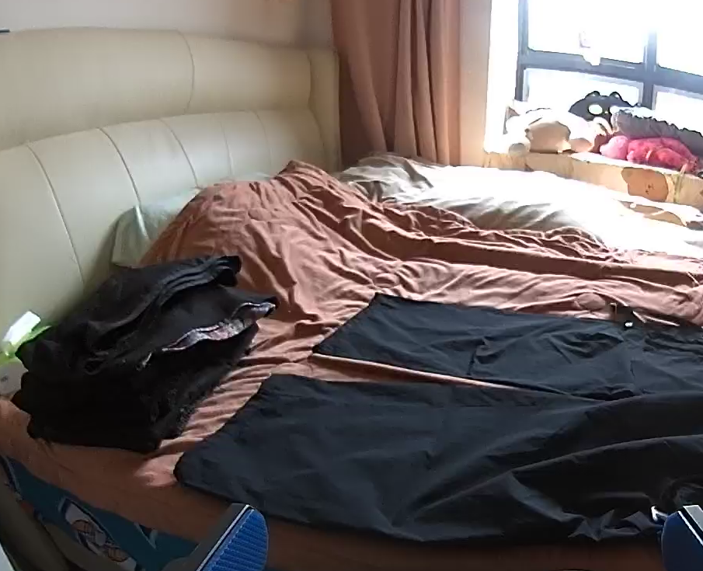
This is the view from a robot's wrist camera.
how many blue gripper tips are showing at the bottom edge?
There are two blue gripper tips.

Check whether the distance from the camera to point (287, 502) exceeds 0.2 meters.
Yes

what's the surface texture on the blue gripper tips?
parallel ridges

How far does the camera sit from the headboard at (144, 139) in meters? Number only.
1.077

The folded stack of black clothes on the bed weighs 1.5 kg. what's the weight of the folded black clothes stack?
1.5 kg

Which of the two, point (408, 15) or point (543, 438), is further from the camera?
point (408, 15)

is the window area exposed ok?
No, the window is blown out by bright daylight.

